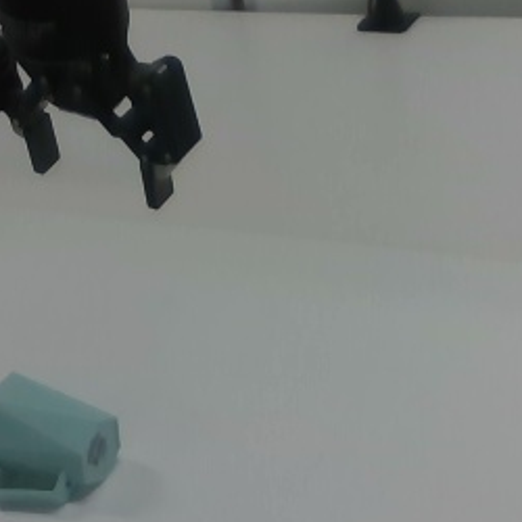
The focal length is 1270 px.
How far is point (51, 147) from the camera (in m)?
0.830
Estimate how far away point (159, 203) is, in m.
0.786
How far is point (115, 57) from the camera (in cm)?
72.2
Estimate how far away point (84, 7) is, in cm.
69.2
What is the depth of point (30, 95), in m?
0.770
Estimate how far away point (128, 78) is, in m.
0.731
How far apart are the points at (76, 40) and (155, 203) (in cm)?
12.2
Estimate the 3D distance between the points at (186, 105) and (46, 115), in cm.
12.1
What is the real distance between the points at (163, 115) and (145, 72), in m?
0.028
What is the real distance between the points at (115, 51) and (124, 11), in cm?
2.3
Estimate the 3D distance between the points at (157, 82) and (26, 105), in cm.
10.8
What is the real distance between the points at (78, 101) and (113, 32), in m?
0.059
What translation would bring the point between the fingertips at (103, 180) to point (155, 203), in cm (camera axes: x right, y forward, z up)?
3.5, -3.3, -1.7
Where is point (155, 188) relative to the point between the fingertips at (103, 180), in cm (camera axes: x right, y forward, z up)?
3.5, -3.8, -0.9
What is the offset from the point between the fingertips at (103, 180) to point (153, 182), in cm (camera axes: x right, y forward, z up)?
3.4, -4.2, -0.5
